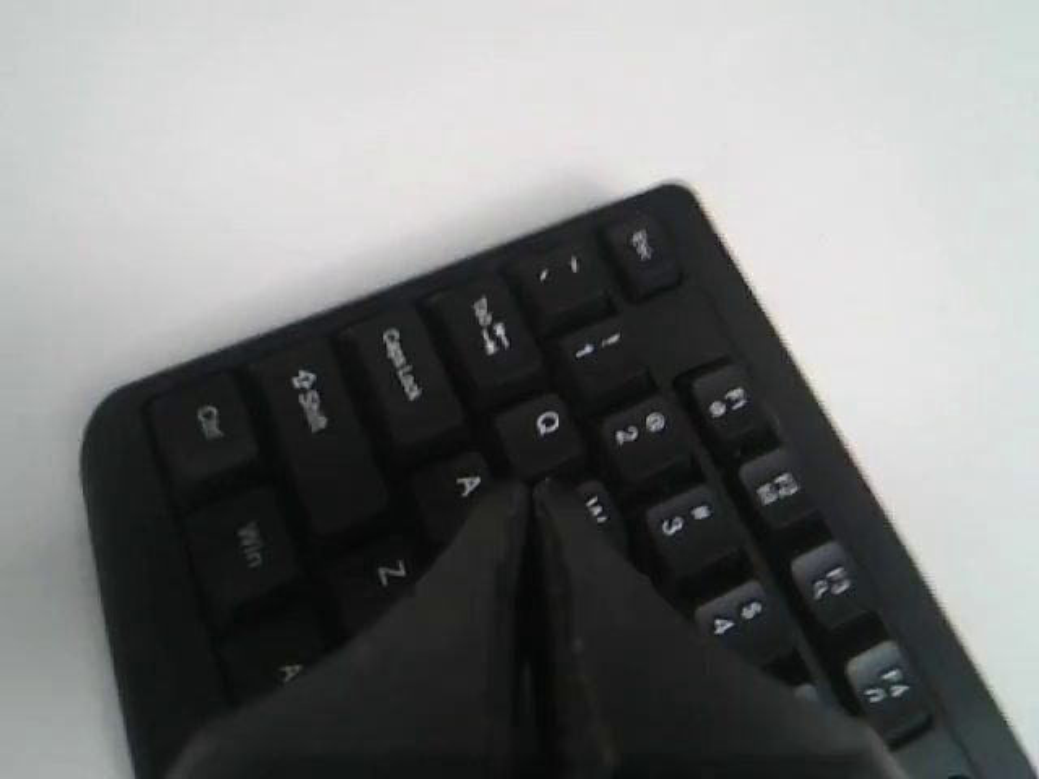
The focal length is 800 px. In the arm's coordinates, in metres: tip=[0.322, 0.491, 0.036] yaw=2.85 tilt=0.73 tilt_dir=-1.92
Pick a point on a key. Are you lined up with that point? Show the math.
Key: at (468, 484)
Where the gripper would land if it went straight down: (507, 604)
Error right in the picture ≈ -0.009 m
Error up in the picture ≈ 0.020 m
Picture right, in the arm's axes = (cos(yaw), sin(yaw)) = (cos(2.85), sin(2.85)) = (-0.958, 0.287)
Picture up, in the arm's axes = (-sin(yaw), cos(yaw)) = (-0.287, -0.958)
Move = error right · picture right + error up · picture up = -0.009 · (-0.958, 0.287) + 0.020 · (-0.287, -0.958) = (0.003, -0.022) m
Goal = tip + move = (0.322, 0.491) + (0.003, -0.022) = (0.325, 0.469) m
Length of the move = √(0.003² + (-0.022)²) = 0.022 m
Lined up (within 0.02 m)? 0.022 ≥ 0.02, so no
